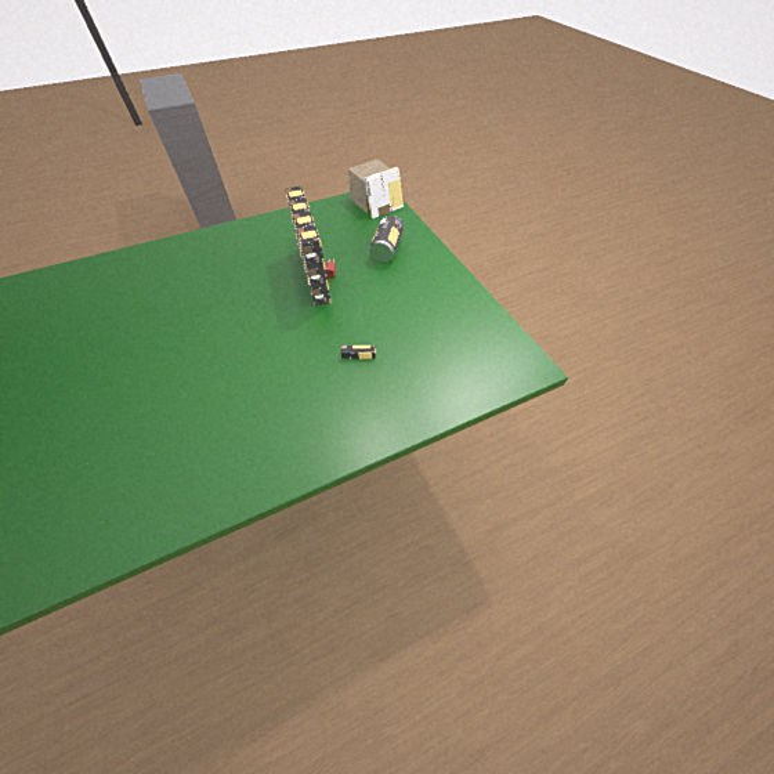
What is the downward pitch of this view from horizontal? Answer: 55°
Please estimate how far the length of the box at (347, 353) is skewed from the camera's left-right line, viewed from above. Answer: 0°
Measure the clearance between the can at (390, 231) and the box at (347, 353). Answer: 294 millimeters
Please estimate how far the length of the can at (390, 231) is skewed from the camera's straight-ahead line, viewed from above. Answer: 14°
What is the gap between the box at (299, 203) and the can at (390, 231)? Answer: 131 millimeters
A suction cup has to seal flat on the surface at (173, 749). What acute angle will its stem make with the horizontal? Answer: 90°
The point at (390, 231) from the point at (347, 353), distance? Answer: 378 millimeters
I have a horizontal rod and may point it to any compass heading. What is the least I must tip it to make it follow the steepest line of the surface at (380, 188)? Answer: 74°
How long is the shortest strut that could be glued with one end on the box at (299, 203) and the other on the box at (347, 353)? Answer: 155 millimeters
